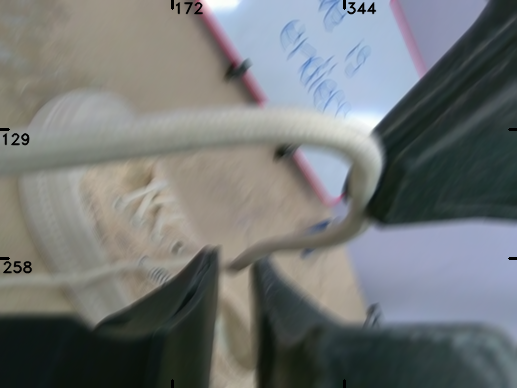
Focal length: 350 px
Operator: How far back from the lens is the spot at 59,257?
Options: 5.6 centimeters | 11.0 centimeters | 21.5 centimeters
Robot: 21.5 centimeters
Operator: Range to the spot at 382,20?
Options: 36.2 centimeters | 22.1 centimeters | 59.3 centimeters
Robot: 59.3 centimeters
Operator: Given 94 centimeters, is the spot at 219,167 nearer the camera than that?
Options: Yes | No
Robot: Yes
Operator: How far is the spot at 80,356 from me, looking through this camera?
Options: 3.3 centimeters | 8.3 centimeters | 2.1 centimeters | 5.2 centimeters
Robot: 3.3 centimeters
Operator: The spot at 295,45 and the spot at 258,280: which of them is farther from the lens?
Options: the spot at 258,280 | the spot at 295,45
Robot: the spot at 295,45
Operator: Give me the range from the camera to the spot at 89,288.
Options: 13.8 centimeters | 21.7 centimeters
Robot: 21.7 centimeters
